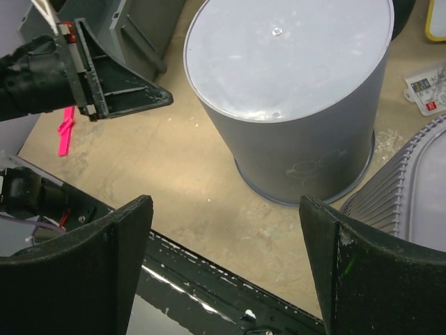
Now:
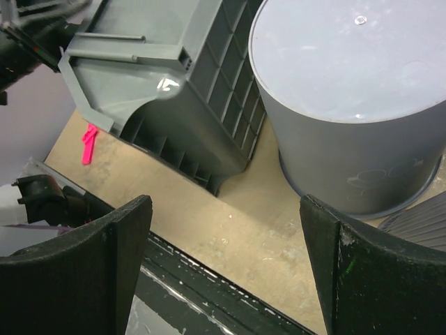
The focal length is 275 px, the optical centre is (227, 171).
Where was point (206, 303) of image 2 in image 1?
[187, 283]
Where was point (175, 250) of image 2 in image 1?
[156, 235]
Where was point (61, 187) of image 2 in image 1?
[39, 179]
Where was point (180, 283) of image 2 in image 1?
[162, 265]
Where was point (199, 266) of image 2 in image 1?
[180, 248]
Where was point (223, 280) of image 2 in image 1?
[203, 261]
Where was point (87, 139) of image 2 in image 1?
[63, 131]
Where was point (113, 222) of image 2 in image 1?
on the gripper
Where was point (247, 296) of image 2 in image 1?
[226, 274]
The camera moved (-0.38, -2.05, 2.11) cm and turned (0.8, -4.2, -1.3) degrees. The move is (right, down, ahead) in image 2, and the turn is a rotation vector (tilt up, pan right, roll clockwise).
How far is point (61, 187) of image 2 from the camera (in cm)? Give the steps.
Match in image 1: (39, 179)
Lens distortion: small
With the camera's turn undone = (39, 179) rotated by (-0.8, 4.2, 1.3) degrees = (67, 179)
Parallax in y = 179 - 187 = -8 px, too small to triangulate
Estimated depth ≈ 69.2 cm
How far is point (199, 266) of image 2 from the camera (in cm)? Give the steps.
Match in image 1: (180, 248)
Lens distortion: small
With the camera's turn undone = (180, 248) rotated by (-0.8, 4.2, 1.3) degrees = (199, 251)
Parallax in y = 251 - 266 = -15 px
Pixels from centre = 251 - 171 = 80 px
Depth = (focal length · move down - pixels from centre · move ahead) / parallax = (275 · (-2.05) - 80 · 2.11) / (-15) = (-563.75 - 168.8) / (-15) = -732.55 / (-15) = 48.8 cm
